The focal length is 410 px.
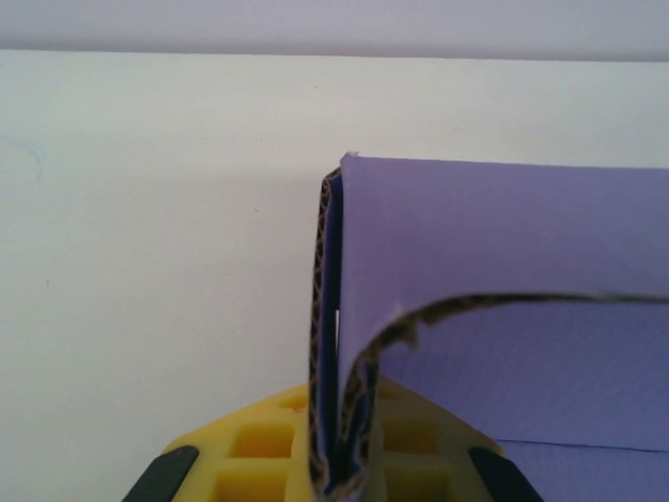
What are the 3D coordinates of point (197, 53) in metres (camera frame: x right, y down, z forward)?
(-0.129, -0.189, 0.391)

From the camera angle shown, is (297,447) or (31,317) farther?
(31,317)

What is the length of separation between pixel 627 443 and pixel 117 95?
1.316 ft

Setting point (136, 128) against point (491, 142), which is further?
point (491, 142)

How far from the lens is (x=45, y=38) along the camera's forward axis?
365 mm

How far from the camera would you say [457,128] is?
14.59 inches

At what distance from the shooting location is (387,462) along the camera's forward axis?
6.0 centimetres

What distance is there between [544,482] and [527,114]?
35.9 cm

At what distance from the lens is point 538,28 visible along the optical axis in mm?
417

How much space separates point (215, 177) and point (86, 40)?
205 millimetres

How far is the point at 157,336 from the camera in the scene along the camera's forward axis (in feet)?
0.777

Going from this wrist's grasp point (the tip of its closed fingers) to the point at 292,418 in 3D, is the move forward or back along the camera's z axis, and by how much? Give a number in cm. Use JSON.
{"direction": "back", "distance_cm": 2.0}

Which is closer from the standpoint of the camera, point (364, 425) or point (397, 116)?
point (364, 425)

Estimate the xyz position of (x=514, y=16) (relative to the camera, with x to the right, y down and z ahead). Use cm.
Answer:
(18.3, -23.3, 40.3)

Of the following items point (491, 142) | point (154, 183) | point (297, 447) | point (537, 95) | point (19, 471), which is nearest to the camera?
point (297, 447)

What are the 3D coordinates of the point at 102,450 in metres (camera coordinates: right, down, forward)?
(-0.114, 0.099, 0.203)

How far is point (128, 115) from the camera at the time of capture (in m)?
0.335

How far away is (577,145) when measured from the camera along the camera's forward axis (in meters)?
0.374

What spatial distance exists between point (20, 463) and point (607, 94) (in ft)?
1.852

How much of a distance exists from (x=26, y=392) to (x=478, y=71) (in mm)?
461

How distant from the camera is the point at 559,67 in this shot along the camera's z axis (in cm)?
44.8

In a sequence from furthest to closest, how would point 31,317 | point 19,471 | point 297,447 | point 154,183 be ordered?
1. point 154,183
2. point 31,317
3. point 19,471
4. point 297,447

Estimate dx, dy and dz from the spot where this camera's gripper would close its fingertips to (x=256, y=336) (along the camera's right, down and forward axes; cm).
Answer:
(-4.6, 1.6, 15.0)

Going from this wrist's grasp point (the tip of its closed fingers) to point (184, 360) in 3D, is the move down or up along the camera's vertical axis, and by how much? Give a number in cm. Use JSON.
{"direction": "down", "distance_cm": 2.7}

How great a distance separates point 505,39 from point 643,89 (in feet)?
0.536

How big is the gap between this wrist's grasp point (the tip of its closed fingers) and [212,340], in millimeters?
163

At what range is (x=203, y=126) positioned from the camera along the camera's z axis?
0.337 metres
